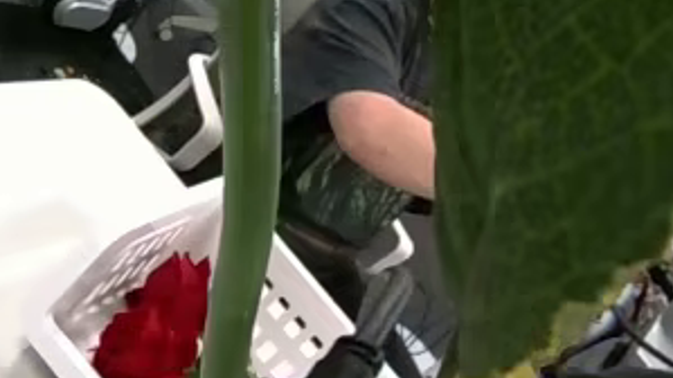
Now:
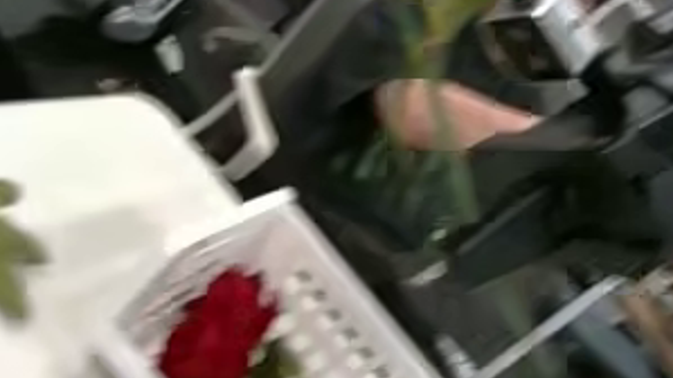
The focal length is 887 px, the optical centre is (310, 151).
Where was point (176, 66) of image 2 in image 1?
[132, 54]
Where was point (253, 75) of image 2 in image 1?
[204, 62]
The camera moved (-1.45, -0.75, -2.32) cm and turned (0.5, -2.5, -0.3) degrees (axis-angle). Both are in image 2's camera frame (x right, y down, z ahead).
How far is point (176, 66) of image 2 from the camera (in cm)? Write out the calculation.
In image 1: (132, 54)
Lens distortion: small
With the camera's turn undone = (132, 54) rotated by (-0.5, 2.5, 0.3) degrees = (173, 62)
Parallax in y = 62 − 66 = -4 px, too small to triangulate
Estimated depth ≈ 283.4 cm
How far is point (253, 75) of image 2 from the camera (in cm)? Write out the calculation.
In image 1: (204, 62)
Lens distortion: small
With the camera's turn undone = (204, 62) rotated by (-0.5, 2.5, 0.3) degrees = (244, 70)
Parallax in x = 244 − 253 = -9 px, too small to triangulate
Estimated depth ≈ 159.2 cm
